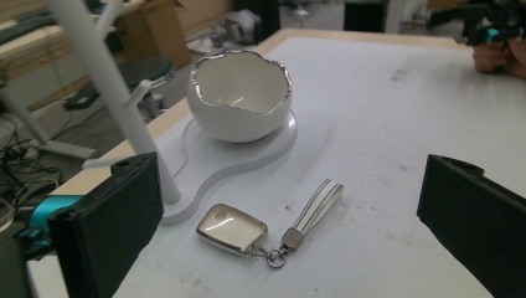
Give the true size of the key fob near (228, 227) along its longest axis. -> 0.063 m.
What would you say the width of the key fob near (228, 227) is? -> 0.040 m.
The key fob near (228, 227) is how far from the camera? -> 0.262 m.
